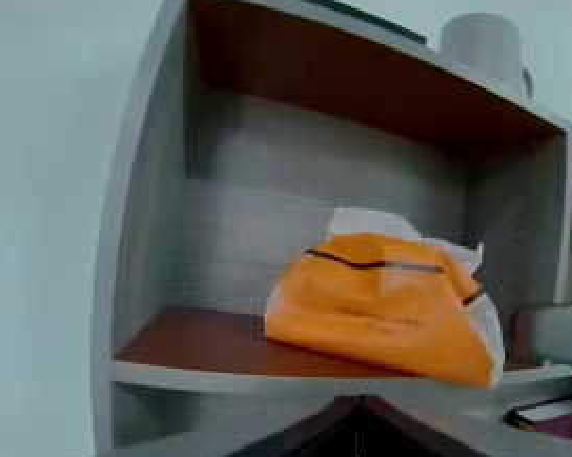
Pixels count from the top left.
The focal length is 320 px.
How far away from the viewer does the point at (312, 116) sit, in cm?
30.5 centimetres.
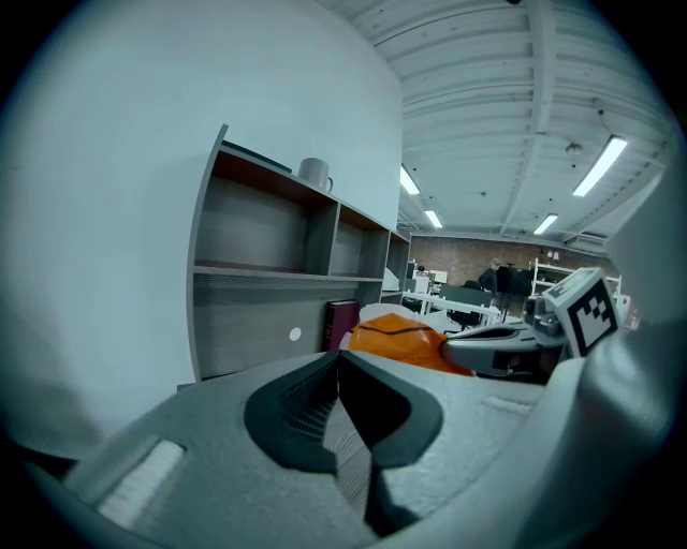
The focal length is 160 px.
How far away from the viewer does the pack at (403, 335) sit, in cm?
15.4 centimetres.
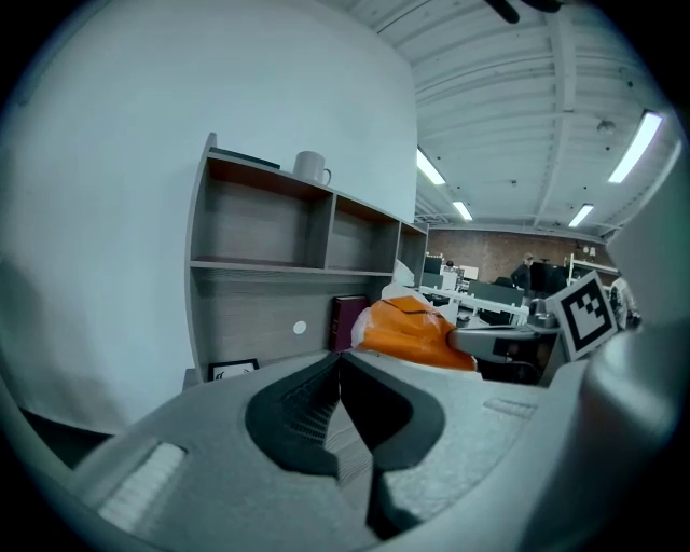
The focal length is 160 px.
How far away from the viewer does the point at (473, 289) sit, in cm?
219.9 centimetres.
